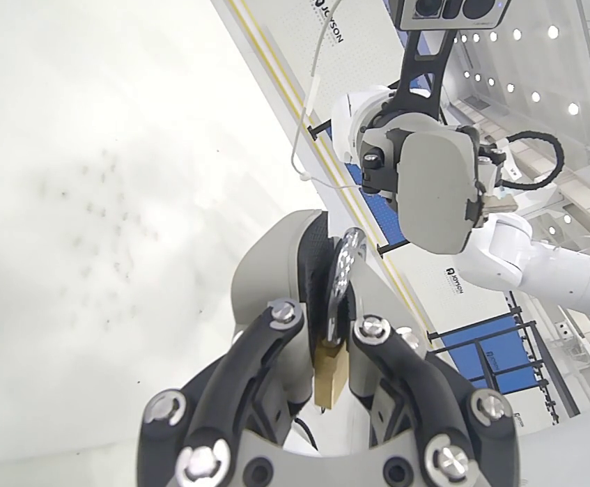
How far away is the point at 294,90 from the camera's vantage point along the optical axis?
9.795ft

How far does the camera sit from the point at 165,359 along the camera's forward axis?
0.855ft

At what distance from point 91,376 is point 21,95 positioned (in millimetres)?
193

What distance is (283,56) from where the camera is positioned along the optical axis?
2802 millimetres

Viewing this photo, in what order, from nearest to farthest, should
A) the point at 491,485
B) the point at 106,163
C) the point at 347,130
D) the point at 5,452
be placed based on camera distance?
the point at 491,485
the point at 5,452
the point at 106,163
the point at 347,130

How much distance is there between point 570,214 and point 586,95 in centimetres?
187.6

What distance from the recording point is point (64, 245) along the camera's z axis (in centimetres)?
22.7

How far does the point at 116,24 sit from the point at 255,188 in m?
0.235

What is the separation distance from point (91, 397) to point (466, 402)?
21.9 centimetres

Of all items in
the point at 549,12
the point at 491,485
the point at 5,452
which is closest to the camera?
the point at 491,485

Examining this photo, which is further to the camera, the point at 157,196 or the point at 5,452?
the point at 157,196

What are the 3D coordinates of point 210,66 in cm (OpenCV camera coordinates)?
(-12.3, -25.6, 49.3)

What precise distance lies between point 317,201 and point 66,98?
1.630ft

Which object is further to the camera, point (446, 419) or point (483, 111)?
point (483, 111)

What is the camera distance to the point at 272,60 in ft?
9.320

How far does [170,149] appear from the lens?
0.351 metres

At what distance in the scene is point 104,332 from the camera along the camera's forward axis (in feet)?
0.752

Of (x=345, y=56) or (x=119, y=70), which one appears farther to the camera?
(x=345, y=56)

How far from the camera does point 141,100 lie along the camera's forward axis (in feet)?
1.111

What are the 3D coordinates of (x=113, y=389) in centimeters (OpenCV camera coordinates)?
(-11.5, 9.3, 22.2)

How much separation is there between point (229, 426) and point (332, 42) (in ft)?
10.038

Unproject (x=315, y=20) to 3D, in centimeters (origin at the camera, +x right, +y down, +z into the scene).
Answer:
(15.8, -175.6, 257.2)

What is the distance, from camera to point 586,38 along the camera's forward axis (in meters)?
3.889
